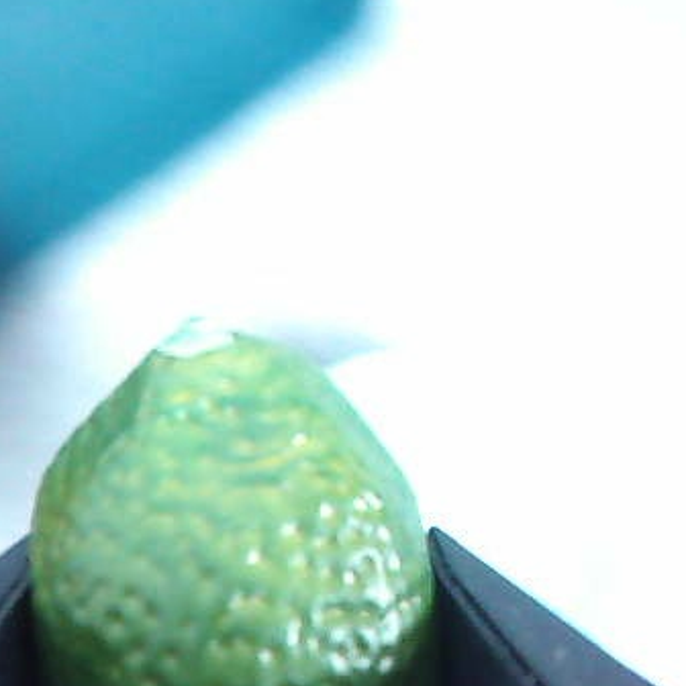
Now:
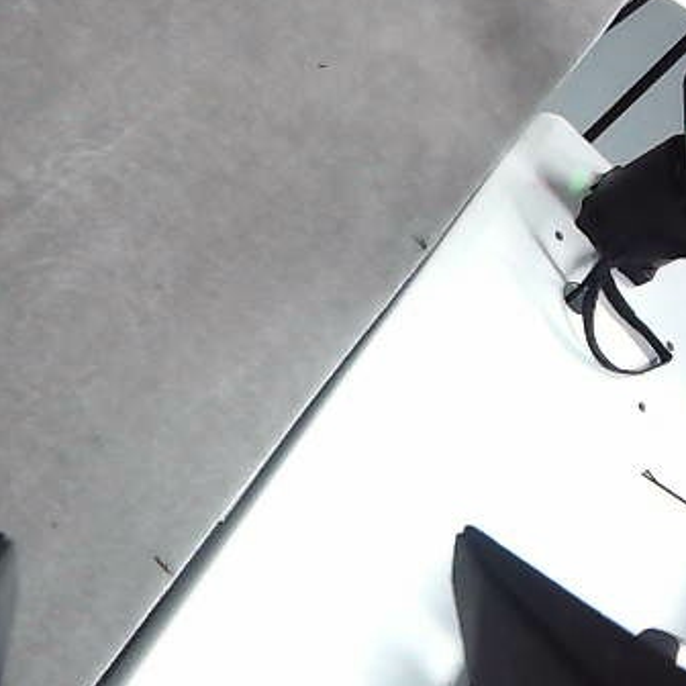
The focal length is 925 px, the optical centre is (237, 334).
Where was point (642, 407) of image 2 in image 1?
out of view
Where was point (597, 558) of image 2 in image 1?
out of view
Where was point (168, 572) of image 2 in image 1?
out of view
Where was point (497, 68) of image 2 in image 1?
out of view
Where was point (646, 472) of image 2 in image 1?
out of view
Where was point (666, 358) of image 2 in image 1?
out of view
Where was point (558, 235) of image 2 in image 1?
out of view
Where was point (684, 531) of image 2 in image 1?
out of view
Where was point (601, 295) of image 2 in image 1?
out of view
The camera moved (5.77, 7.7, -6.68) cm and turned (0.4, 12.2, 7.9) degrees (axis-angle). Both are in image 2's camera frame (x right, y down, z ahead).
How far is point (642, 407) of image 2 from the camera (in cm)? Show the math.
In image 1: out of view, so can't triangulate
Estimated depth ≈ 51.0 cm
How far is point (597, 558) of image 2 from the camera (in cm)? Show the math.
In image 1: out of view, so can't triangulate
Estimated depth ≈ 46.1 cm
